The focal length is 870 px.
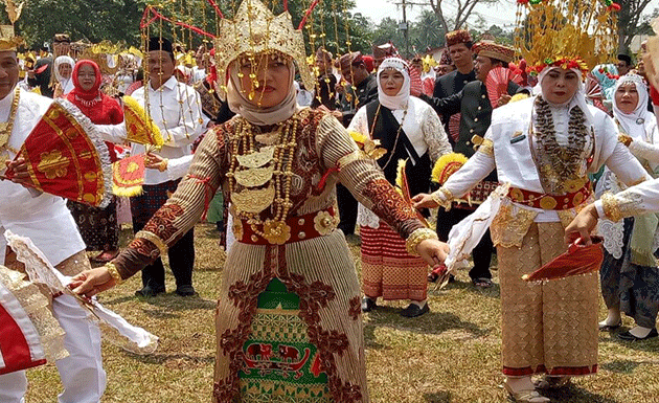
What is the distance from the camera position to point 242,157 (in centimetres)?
337

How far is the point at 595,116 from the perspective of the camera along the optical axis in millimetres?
4772

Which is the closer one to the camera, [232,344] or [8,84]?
[232,344]

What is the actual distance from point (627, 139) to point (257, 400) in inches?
133

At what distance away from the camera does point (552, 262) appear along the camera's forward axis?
4.14 m

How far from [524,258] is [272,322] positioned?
1969mm

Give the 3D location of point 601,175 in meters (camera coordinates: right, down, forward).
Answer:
(2.20, -0.21, 7.02)

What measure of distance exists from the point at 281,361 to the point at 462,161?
2.42 metres

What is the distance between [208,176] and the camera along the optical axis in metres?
3.42

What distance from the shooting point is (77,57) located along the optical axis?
456 inches

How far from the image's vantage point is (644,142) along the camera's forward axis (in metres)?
6.09

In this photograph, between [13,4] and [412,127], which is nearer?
[13,4]

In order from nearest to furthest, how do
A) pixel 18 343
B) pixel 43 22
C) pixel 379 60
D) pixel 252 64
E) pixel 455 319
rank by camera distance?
pixel 18 343 < pixel 252 64 < pixel 455 319 < pixel 379 60 < pixel 43 22

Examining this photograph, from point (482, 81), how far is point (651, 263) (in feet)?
9.32

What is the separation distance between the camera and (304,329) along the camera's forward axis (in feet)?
11.0

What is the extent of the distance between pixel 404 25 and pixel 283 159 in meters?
24.6

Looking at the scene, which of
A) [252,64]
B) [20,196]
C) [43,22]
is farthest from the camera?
[43,22]

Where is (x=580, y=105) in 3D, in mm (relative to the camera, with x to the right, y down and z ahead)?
(1364, -524, 4748)

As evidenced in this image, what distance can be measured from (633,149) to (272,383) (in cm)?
371

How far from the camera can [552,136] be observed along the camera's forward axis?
4.72 m

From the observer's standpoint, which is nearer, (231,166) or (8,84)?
(231,166)

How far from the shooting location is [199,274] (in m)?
8.57

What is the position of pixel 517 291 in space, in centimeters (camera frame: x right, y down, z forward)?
(106, 51, 491)
